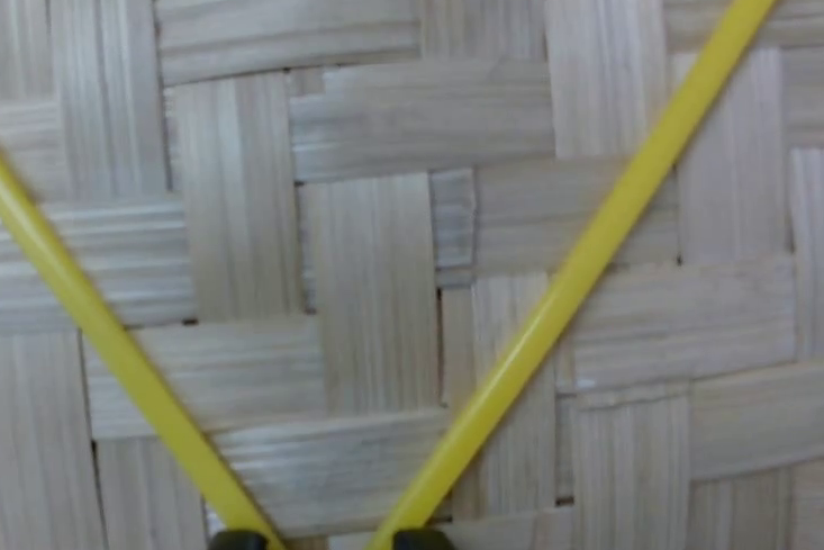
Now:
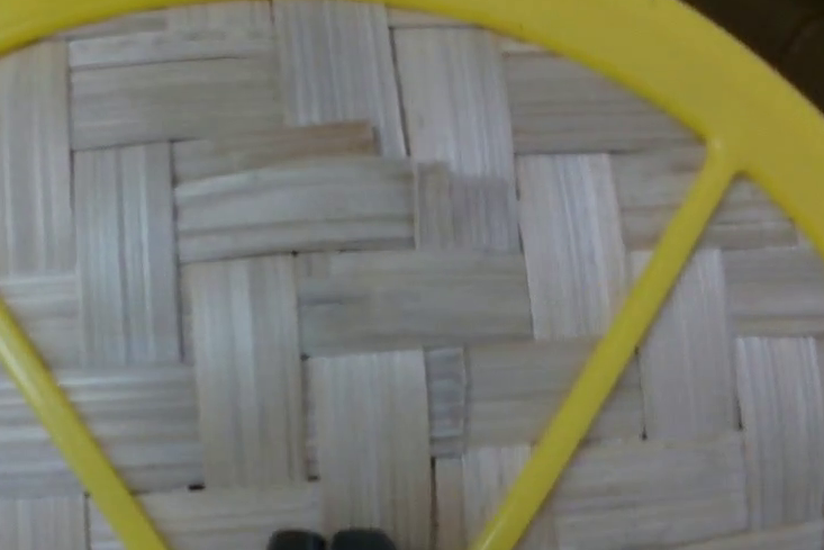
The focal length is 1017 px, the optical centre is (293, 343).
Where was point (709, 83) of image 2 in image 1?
out of view
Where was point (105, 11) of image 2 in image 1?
out of view
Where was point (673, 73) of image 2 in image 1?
out of view
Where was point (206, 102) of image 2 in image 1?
out of view
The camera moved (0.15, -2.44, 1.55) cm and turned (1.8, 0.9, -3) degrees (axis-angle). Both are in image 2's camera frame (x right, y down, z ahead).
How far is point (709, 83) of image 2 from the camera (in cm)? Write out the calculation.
Match in image 1: out of view, so can't triangulate
Estimated depth ≈ 13.6 cm
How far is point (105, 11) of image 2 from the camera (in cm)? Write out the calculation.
Match in image 1: out of view, so can't triangulate
Estimated depth ≈ 12.8 cm
